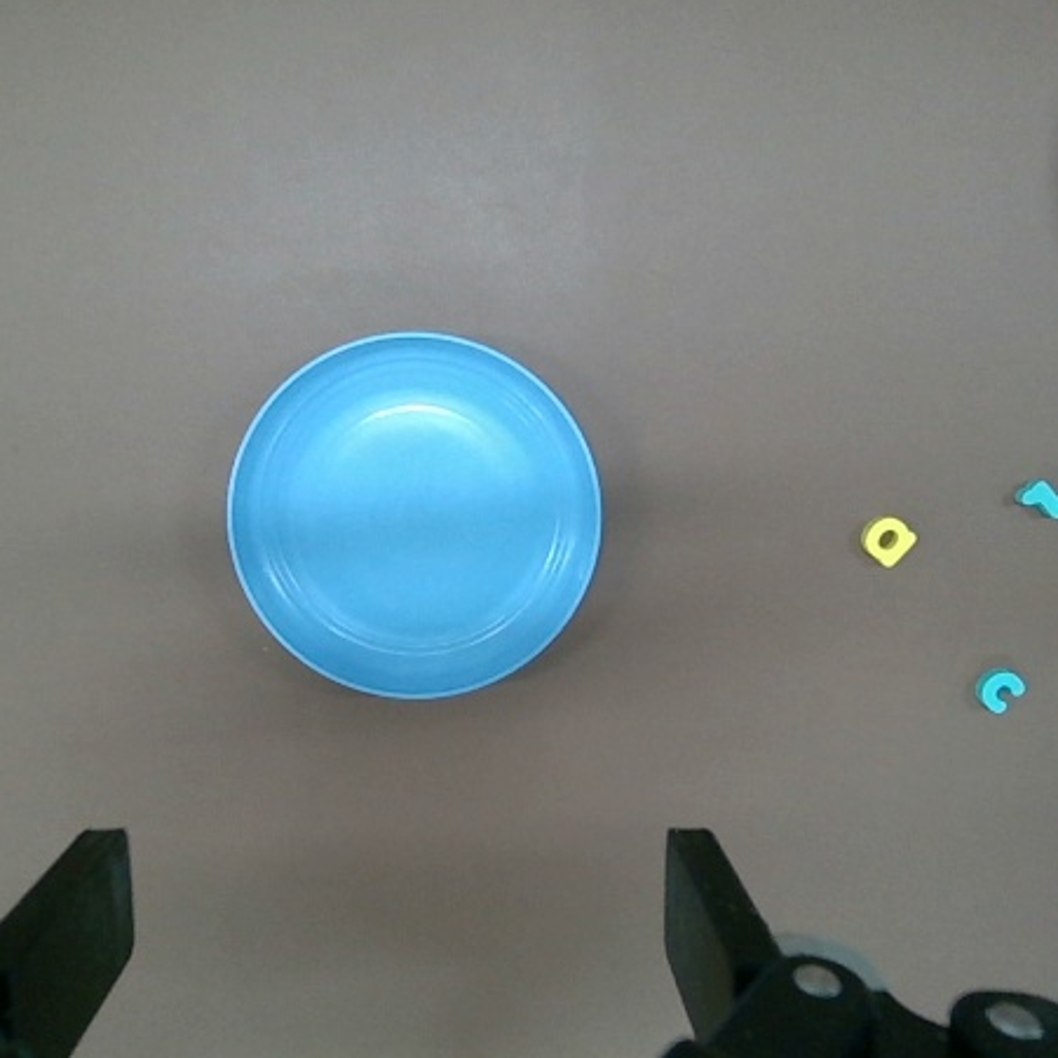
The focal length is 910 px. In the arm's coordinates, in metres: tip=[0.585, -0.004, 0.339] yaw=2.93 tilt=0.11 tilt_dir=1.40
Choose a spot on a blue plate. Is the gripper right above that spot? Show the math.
Blue plate: at (416, 496)
Spot straight below the gripper: (435, 496)
Error right in the picture: about -0.010 m
Error up in the picture: about 0.001 m
Picture right, in the arm's axes = (cos(yaw), sin(yaw)) = (cos(2.93), sin(2.93)) = (-0.978, 0.210)
Picture up, in the arm's axes = (-sin(yaw), cos(yaw)) = (-0.210, -0.978)
Move = error right * picture right + error up * picture up = -0.010 * (-0.978, 0.210) + 0.001 * (-0.210, -0.978) = (0.010, -0.003) m
Goal = tip + move = (0.585, -0.004) + (0.010, -0.003) = (0.595, -0.007) m
Length of the move = sqrt(0.010^2 + (-0.003)^2) = 0.010 m
Lined up (within 0.02 m)? 0.010 < 0.02, so yes
